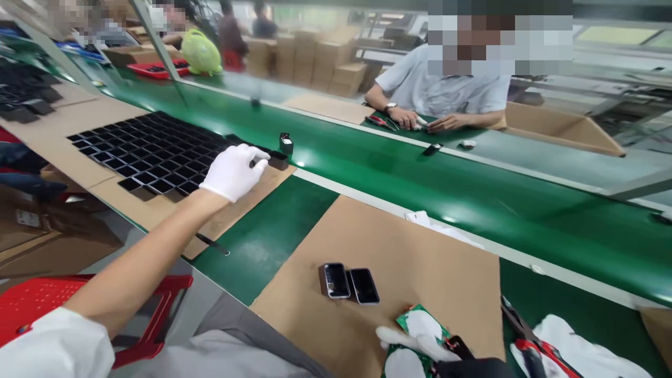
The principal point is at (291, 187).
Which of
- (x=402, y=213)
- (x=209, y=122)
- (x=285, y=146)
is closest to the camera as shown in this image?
(x=402, y=213)

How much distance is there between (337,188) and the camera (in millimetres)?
462

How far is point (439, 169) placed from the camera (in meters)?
0.602

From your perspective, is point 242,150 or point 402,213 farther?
point 402,213

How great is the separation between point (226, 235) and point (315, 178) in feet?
0.960

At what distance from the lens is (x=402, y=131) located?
2.418 feet

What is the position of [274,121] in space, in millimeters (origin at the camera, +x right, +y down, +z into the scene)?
(-80, -400, 802)

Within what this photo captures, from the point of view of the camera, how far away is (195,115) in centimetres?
119.5

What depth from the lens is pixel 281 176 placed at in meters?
0.486

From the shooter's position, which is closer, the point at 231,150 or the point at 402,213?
the point at 231,150

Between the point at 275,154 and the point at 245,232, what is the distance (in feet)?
0.916

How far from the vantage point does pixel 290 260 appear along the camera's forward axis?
0.327 m

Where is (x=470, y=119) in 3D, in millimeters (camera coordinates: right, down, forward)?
(702, -352, 686)

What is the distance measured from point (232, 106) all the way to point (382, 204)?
0.971 meters

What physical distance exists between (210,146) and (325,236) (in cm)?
44.5

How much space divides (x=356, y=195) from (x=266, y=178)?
0.792 feet

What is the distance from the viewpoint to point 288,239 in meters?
0.355

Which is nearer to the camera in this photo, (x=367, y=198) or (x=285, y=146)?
(x=367, y=198)

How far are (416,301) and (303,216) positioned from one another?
26.7 centimetres

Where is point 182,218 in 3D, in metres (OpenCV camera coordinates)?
(-0.162, 0.061, 0.257)

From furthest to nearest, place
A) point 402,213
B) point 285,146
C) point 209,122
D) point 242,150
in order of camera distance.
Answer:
point 209,122
point 285,146
point 402,213
point 242,150

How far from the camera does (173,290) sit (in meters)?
0.814

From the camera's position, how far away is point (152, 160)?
44.2 cm
